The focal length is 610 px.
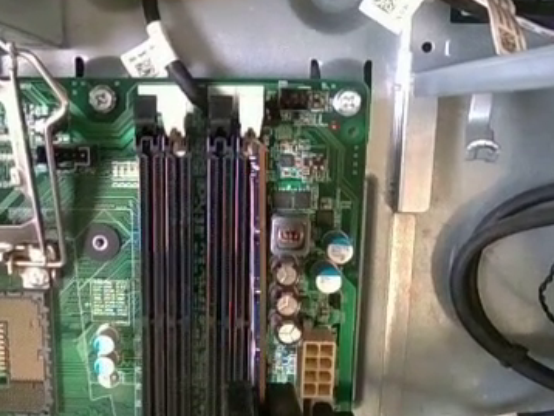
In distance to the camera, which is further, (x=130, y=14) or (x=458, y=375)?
(x=458, y=375)

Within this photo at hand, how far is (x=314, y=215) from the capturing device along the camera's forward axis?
0.19 metres

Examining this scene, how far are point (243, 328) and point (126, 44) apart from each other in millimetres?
93

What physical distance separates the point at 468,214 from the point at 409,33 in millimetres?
61

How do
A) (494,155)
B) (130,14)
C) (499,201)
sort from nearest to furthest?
(494,155)
(130,14)
(499,201)

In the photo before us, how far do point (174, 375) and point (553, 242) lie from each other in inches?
5.15

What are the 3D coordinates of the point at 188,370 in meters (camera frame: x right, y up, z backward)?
(-0.028, -0.051, -0.187)

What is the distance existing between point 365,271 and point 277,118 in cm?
6.0

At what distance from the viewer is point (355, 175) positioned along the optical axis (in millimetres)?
187

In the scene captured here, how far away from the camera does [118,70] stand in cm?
18.4

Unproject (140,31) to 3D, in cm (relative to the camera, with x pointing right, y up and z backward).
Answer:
(-4.2, 5.3, -18.4)

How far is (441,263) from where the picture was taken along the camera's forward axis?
20.7 cm

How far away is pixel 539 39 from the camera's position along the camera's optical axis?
0.599 ft

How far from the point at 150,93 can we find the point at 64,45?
4.2cm

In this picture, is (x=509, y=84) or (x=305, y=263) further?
(x=305, y=263)

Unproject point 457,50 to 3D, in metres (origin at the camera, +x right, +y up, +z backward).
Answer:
(0.053, 0.046, -0.187)

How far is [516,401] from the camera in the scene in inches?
8.45

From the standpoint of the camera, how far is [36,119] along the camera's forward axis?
0.17 metres

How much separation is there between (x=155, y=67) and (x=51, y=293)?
77 mm

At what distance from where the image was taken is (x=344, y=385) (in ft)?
0.65

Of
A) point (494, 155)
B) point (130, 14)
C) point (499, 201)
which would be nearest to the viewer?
point (494, 155)

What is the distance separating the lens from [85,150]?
0.557 ft
